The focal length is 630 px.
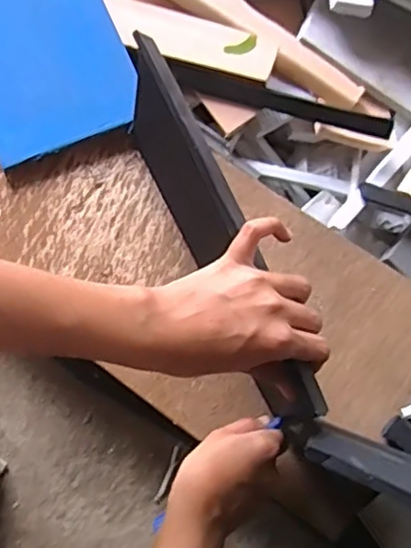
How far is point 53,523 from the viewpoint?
571 mm

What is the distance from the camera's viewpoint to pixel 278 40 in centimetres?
61.7

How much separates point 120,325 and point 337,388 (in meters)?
0.287

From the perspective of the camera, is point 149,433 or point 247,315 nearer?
point 247,315

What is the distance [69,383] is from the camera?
1.956 feet

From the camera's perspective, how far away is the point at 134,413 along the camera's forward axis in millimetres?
601

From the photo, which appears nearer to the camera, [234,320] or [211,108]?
[234,320]

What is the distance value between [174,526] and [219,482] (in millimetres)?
54

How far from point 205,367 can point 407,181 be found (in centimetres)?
33.9

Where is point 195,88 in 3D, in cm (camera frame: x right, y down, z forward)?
(-1.1, -18.4, 61.4)

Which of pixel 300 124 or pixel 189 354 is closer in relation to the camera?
pixel 189 354

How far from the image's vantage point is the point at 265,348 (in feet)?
1.245

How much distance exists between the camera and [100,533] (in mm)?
576

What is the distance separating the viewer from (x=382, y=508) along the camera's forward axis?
547 millimetres

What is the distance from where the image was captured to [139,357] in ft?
1.166

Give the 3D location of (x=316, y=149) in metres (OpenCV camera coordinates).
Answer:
(0.113, -0.131, 0.667)

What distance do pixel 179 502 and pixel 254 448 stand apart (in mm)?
80

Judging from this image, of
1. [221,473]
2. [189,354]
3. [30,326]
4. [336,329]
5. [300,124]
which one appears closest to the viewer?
[30,326]

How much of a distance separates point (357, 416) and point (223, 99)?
12.50 inches

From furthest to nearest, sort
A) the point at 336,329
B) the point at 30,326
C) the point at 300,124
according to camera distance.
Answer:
1. the point at 300,124
2. the point at 336,329
3. the point at 30,326

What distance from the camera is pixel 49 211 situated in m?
0.567

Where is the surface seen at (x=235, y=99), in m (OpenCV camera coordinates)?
(0.028, -0.172, 0.618)

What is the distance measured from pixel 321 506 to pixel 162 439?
0.152 metres
